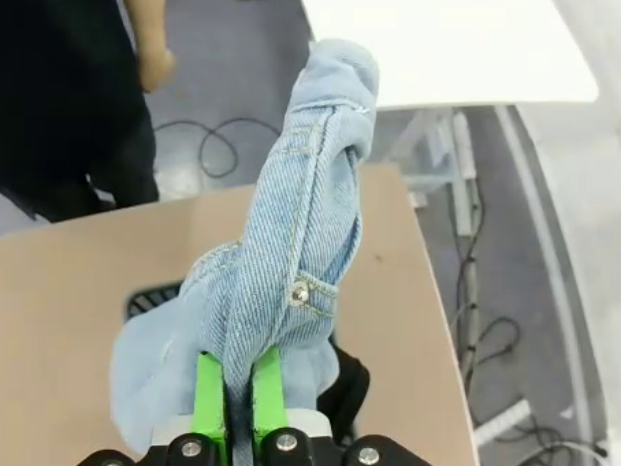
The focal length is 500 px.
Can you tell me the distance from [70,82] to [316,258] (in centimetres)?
57.3

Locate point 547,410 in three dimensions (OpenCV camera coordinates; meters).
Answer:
(0.887, 0.635, 1.606)

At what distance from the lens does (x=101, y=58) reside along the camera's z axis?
58.4 centimetres

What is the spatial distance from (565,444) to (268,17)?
2035 mm

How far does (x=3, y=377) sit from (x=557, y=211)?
1.87m

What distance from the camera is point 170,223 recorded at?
669mm

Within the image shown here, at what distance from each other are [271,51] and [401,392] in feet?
5.05

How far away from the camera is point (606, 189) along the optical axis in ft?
4.92

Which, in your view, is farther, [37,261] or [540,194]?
[540,194]

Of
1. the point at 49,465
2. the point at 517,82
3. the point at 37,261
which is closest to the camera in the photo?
the point at 49,465

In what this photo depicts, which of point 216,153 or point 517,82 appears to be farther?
point 216,153

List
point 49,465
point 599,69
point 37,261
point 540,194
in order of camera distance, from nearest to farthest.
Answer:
point 49,465 < point 37,261 < point 599,69 < point 540,194

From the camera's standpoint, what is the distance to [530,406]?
160.3 cm

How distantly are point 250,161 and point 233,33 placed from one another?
1.927 ft

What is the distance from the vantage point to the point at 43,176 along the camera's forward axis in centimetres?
71.1

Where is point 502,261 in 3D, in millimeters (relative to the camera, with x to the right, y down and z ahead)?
(711, 99, 1743)

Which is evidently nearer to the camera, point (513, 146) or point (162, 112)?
point (162, 112)

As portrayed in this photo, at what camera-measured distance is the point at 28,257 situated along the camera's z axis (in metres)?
0.62

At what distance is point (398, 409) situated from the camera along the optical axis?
25.34 inches

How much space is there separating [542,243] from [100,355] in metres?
1.68

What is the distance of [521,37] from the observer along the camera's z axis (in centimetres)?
91.4

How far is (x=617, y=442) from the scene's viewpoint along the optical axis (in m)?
1.47

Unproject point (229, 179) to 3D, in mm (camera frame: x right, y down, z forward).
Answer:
(-272, -181, 1655)
